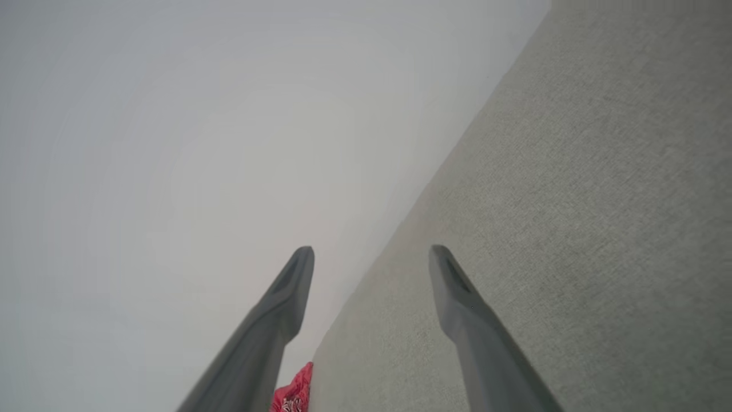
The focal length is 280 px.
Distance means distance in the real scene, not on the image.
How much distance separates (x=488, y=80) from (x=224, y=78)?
0.489 meters

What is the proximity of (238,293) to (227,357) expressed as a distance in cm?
83.0

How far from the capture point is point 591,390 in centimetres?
14.0

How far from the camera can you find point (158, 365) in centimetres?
92.0

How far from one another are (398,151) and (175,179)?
48.3 centimetres

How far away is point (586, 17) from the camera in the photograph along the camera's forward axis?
24.8 centimetres

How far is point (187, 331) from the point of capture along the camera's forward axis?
78.8cm

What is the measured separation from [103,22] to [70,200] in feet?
1.344

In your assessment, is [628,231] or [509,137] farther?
[509,137]

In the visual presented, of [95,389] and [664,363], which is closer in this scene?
[664,363]

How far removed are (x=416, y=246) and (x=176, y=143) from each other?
52.8 cm

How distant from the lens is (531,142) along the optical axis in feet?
0.803

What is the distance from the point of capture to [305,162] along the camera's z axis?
0.615 meters

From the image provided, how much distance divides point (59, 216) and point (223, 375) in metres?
0.887

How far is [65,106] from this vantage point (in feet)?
1.688

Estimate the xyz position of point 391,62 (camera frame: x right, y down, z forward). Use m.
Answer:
(0.047, -0.258, 0.514)

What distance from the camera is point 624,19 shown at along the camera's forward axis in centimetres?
20.4

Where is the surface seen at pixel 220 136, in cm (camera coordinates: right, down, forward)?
(-29.9, -14.2, 58.6)

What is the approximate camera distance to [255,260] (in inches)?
29.72

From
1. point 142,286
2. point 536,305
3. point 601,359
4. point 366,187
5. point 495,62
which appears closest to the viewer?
point 601,359

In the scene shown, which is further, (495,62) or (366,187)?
(366,187)

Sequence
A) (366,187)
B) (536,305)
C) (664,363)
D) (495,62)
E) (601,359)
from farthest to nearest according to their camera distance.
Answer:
(366,187), (495,62), (536,305), (601,359), (664,363)

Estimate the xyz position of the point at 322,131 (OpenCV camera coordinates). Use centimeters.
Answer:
(-8.8, -14.9, 58.1)
